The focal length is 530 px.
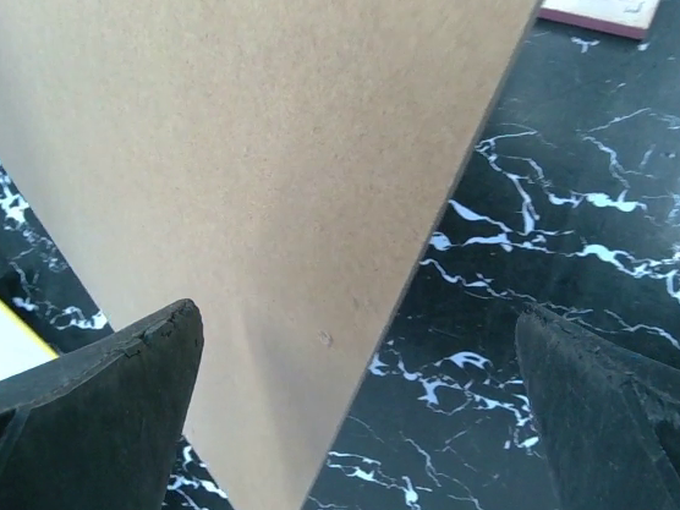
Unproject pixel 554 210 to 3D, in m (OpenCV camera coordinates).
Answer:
(0.143, -0.029, 0.344)

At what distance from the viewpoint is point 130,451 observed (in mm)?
107

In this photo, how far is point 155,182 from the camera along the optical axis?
0.196 metres

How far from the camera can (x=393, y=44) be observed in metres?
0.095

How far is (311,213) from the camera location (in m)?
0.132

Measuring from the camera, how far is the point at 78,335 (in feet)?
1.729

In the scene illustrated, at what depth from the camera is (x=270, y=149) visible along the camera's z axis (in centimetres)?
13.5

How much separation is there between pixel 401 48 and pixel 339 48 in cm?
1.6

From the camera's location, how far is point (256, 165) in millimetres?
142

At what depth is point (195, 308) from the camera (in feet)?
0.488

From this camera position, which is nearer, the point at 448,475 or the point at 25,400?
the point at 25,400

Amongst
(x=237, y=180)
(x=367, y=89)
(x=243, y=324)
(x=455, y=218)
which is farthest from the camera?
(x=455, y=218)

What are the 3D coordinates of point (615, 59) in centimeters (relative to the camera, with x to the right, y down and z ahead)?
(17.5, -12.4, 32.3)

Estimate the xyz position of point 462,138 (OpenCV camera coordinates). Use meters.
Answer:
(0.021, -0.020, 0.090)

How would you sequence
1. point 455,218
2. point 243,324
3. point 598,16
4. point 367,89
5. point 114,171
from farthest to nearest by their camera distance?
point 455,218, point 598,16, point 114,171, point 243,324, point 367,89

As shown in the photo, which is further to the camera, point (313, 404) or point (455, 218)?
point (455, 218)

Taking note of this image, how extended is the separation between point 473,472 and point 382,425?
0.245 ft

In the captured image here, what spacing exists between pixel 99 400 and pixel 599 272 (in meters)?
0.320

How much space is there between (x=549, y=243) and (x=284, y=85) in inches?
10.77

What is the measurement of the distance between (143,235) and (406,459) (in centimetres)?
27.2

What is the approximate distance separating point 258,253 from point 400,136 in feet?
0.235

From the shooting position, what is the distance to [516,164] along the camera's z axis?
35.1 centimetres
